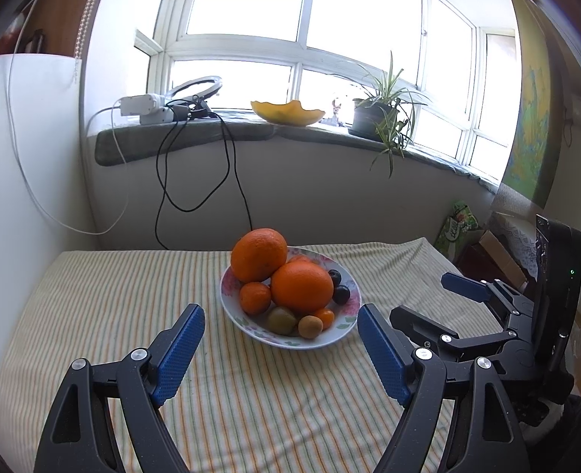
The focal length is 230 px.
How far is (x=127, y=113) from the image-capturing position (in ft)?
1.309

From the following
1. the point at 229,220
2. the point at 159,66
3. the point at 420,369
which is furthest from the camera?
the point at 159,66

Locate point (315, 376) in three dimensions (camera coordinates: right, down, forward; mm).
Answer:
(28, 146, 212)

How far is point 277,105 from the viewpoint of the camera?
0.450 meters

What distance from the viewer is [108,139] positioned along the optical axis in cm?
36.4

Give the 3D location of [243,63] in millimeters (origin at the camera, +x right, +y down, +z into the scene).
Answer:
(-236, -919, 965)

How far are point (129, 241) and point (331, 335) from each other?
1.769 ft

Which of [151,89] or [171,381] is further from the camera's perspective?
[151,89]

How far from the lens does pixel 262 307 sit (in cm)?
24.6

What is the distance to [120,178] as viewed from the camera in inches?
16.31

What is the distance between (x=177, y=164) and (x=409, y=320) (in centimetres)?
49.7

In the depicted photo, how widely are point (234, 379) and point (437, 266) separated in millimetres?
432

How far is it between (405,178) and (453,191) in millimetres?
286

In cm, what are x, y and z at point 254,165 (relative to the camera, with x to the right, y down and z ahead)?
(-8.1, -16.1, 50.4)

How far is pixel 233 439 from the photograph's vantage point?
140mm

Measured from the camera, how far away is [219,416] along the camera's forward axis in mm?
158

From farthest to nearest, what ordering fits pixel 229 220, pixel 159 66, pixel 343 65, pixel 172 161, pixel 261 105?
1. pixel 343 65
2. pixel 159 66
3. pixel 229 220
4. pixel 261 105
5. pixel 172 161

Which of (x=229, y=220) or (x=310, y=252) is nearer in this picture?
(x=310, y=252)

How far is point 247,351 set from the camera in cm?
23.1

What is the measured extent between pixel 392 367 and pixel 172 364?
8.4 cm

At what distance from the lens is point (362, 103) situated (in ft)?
1.707

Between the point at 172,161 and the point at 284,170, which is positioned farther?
the point at 284,170

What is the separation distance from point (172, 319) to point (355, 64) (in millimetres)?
1480
